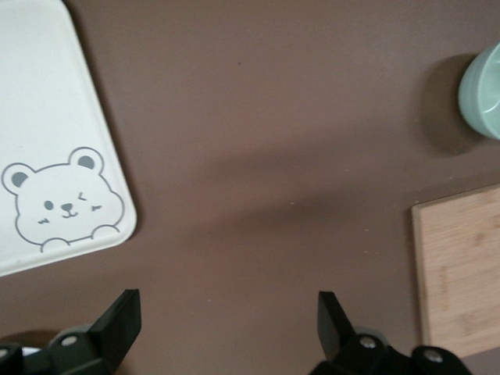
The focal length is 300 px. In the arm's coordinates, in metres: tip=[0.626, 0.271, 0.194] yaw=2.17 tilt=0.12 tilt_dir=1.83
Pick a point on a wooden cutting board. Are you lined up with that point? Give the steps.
Wooden cutting board: pixel (457, 228)
Going straight down, the gripper lands at: (221, 213)
Error right in the picture: about 0.303 m
Error up in the picture: about -0.029 m
Picture right, in the arm's axes = (cos(yaw), sin(yaw)) = (cos(2.17), sin(2.17)) = (-0.564, 0.826)
Picture up, in the arm's axes = (-sin(yaw), cos(yaw)) = (-0.826, -0.564)
Move = error right * picture right + error up * picture up = 0.303 * (-0.564, 0.826) + (-0.029) * (-0.826, -0.564) = (-0.147, 0.267) m
Goal = tip + move = (0.626, 0.271) + (-0.147, 0.267) = (0.479, 0.538) m
Length of the move = sqrt((-0.147)^2 + 0.267^2) = 0.305 m
Lined up (within 0.02 m)? 0.305 >= 0.02, so no
